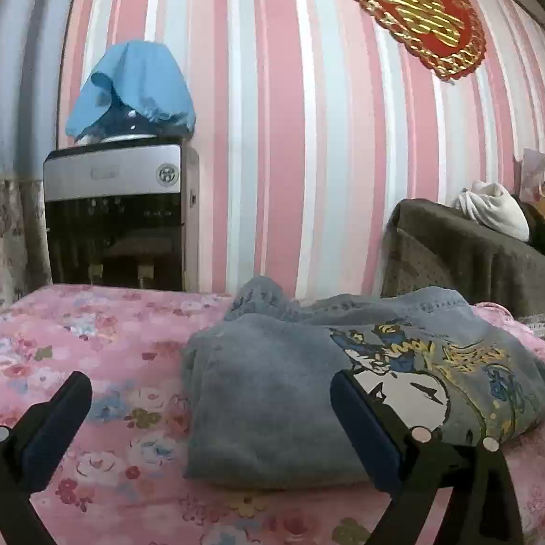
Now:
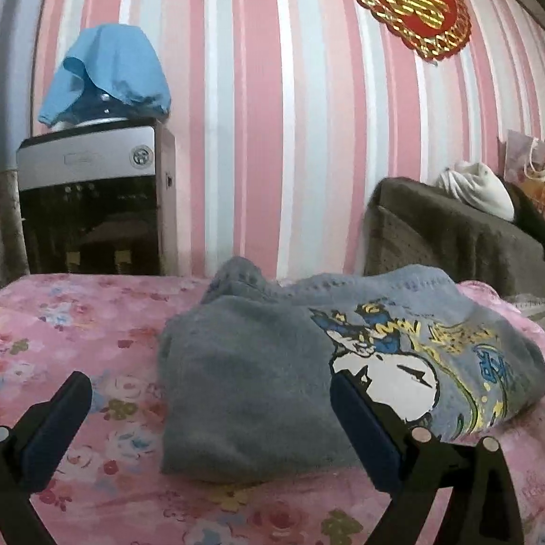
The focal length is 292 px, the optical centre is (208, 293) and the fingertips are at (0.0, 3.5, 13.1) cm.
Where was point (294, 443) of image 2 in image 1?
[310, 452]
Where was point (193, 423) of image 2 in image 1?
[214, 433]
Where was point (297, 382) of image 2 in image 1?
[315, 396]
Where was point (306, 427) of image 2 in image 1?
[322, 438]
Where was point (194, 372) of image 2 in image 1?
[216, 384]
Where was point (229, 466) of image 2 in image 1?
[247, 473]
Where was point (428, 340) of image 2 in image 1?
[441, 360]
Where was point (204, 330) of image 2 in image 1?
[227, 346]
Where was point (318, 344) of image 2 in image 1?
[336, 361]
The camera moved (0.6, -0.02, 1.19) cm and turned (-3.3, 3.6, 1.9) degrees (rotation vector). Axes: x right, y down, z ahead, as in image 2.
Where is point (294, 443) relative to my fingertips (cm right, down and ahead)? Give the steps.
In image 1: (310, 452)
Lens distortion: too large to triangulate
Estimated depth ≈ 14.3 cm
Right of the camera ≈ 4.8 cm
Down from the camera ≈ 8.4 cm
Offset = (right, down, depth) - fingertips = (4.8, 8.4, 14.3) - (0.0, 3.5, 13.1) = (4.8, 4.9, 1.2) cm
If I closed now, would that point be between the fingertips? no
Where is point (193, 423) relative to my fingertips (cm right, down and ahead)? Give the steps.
In image 1: (214, 433)
Lens distortion: too large to triangulate
Estimated depth ≈ 15.4 cm
Right of the camera ≈ -0.9 cm
Down from the camera ≈ 7.4 cm
Offset = (right, down, depth) - fingertips = (-0.9, 7.4, 15.4) - (0.0, 3.5, 13.1) = (-0.9, 3.9, 2.3) cm
If I closed now, would that point be between the fingertips? no
